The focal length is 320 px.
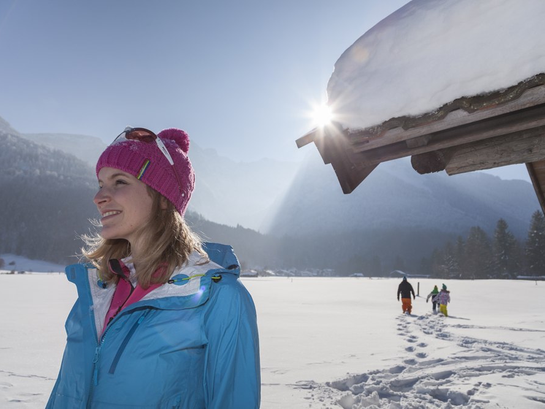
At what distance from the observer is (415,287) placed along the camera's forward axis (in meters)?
35.3

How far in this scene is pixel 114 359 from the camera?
1.27m

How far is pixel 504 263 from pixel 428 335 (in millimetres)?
74222

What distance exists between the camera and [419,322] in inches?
483

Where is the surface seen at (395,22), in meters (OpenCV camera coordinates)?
(0.87, -1.28, 2.26)

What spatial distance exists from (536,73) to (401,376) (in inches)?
215

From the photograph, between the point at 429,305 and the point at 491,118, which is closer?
the point at 491,118

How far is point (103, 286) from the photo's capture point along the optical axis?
1.69m

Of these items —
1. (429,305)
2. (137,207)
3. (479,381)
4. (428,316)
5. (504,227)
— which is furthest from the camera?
(504,227)

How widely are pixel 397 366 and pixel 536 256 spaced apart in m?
76.4

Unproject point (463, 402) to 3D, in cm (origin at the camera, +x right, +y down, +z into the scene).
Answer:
(274, 284, 462)

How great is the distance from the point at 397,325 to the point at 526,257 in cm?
7129

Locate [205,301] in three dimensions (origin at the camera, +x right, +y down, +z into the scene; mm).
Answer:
(-278, 400, 1309)

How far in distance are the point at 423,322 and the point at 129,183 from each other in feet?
43.4

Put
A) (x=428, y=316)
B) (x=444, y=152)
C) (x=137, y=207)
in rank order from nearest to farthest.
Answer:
(x=137, y=207), (x=444, y=152), (x=428, y=316)

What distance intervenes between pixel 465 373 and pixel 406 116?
581 centimetres

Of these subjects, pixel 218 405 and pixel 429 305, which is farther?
pixel 429 305

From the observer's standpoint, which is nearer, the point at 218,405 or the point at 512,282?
the point at 218,405

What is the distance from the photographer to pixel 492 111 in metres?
1.92

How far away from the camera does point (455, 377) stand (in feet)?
18.5

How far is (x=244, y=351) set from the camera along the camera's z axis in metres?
1.23

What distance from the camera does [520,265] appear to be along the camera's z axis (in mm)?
67310

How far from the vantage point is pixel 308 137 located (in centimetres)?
272
